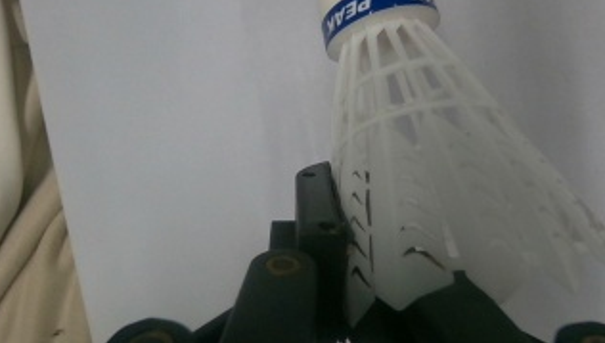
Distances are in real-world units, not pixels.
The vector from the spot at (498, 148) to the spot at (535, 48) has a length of 0.100m.
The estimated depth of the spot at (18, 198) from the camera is 0.212m.
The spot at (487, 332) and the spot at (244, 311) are 0.034m apart.
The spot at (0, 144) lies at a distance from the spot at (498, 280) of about 0.229m.
